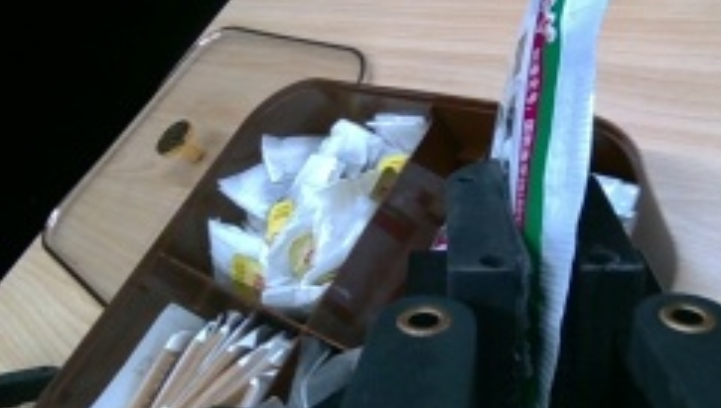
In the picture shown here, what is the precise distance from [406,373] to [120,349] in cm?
33.8

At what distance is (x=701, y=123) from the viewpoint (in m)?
0.292

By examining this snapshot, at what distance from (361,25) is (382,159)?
195 millimetres

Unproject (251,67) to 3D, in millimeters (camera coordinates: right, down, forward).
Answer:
(-89, -116, 559)

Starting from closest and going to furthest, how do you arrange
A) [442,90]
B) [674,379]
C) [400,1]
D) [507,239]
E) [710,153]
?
[674,379], [507,239], [710,153], [442,90], [400,1]

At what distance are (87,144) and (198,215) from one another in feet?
2.919

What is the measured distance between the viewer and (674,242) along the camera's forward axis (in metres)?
0.271

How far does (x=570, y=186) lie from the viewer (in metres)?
0.077

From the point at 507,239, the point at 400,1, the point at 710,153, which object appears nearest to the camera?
the point at 507,239

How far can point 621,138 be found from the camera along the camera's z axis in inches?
9.48

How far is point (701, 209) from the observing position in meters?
0.271

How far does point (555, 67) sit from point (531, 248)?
0.96 inches

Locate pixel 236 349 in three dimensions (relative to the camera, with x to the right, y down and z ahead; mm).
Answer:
(-57, 70, 328)

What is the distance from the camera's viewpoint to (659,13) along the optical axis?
0.344m

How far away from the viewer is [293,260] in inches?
12.96

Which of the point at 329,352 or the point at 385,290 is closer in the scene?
the point at 329,352

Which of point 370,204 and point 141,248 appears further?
point 141,248

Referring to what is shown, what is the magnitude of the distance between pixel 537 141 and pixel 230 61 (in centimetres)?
53.1

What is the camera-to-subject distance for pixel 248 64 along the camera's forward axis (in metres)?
0.566

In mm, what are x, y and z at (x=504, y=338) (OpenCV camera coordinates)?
(17, 16, 77)

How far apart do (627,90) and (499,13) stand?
0.415ft

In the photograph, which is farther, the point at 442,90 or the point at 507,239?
the point at 442,90

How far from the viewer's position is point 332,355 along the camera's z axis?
289 millimetres
